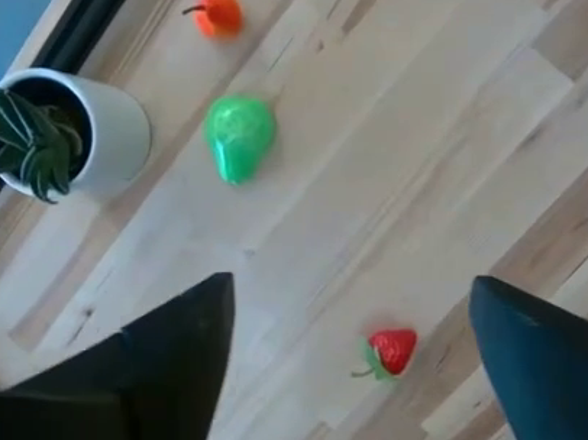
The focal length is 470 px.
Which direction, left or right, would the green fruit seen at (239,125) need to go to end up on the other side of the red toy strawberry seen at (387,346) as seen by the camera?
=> Right.
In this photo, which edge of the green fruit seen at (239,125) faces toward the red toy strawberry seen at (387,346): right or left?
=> Right.
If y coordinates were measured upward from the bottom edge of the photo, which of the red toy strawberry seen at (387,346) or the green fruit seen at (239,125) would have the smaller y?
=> The red toy strawberry.
